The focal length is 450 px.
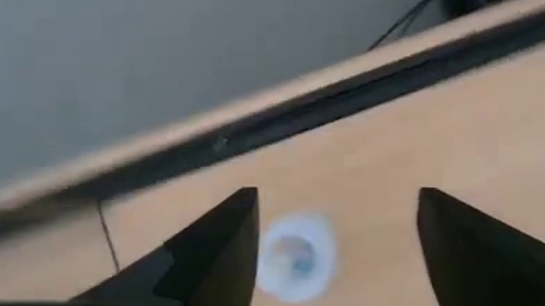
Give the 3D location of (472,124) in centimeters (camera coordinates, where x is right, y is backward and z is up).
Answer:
(9.9, -21.4, 1.4)

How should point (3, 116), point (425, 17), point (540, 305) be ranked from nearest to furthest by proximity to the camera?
1. point (540, 305)
2. point (425, 17)
3. point (3, 116)

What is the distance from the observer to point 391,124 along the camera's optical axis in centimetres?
21.8

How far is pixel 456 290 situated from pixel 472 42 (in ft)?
0.596

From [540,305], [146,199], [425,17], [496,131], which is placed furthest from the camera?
[425,17]

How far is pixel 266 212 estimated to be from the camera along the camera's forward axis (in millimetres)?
225

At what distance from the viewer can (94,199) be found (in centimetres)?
25.2

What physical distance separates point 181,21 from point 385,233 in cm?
103.1

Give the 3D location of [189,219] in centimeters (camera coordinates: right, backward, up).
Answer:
(-4.1, -23.0, -3.3)

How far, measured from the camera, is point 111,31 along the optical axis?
1166 mm

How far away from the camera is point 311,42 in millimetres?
1079

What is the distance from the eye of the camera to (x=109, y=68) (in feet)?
3.811

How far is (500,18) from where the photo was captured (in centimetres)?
23.3

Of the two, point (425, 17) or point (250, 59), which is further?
point (250, 59)

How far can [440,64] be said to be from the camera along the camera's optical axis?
0.228 m

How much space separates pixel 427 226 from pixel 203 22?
1.100 metres

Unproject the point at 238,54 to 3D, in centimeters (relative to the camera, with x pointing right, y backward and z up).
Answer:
(-8.4, -110.8, 24.6)

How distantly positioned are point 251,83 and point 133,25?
0.349 m

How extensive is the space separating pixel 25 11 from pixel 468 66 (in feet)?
4.217

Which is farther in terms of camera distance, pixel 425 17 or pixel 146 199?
pixel 425 17

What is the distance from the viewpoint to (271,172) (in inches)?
8.86

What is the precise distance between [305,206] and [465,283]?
14.2cm

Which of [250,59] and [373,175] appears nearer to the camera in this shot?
[373,175]
